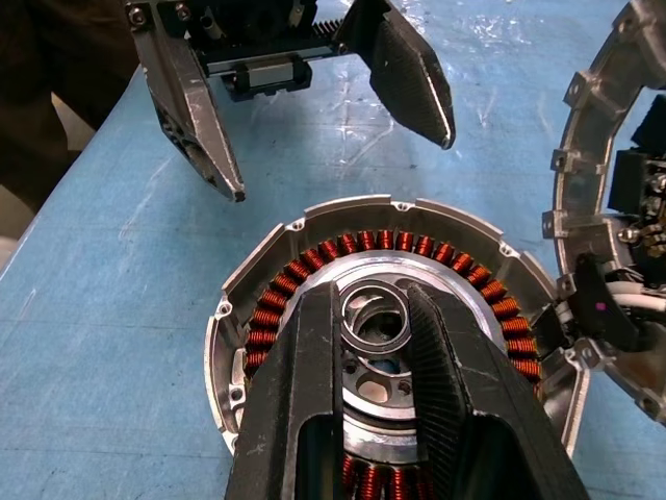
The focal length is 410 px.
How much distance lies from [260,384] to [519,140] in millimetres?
221

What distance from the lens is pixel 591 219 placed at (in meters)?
0.104

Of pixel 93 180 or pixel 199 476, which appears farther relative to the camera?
pixel 93 180

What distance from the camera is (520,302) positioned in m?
0.130

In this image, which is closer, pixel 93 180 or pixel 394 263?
pixel 394 263

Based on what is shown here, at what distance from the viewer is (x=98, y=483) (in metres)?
0.126

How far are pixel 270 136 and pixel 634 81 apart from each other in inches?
6.93

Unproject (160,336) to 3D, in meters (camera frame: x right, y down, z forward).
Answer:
(-0.064, 0.033, 0.157)

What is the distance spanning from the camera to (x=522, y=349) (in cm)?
10.7

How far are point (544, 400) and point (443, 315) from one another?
0.056 meters

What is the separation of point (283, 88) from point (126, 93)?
15.4 centimetres

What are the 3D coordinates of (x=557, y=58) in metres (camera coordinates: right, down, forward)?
(0.163, -0.137, 0.289)

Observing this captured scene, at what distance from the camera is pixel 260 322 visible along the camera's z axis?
11.3 cm

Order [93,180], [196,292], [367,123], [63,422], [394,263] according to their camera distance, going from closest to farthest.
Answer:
[394,263] → [63,422] → [196,292] → [93,180] → [367,123]

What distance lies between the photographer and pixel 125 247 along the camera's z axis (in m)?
0.185

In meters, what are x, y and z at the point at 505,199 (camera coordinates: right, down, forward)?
(0.087, -0.026, 0.202)

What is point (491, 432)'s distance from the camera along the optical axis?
0.060 meters

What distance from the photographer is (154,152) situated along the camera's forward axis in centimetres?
22.8

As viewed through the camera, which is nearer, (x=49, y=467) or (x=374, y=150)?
(x=49, y=467)

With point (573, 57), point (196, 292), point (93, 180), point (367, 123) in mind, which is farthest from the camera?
point (573, 57)

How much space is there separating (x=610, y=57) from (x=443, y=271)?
65 mm

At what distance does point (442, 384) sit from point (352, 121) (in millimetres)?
200

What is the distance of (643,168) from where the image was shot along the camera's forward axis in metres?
0.091
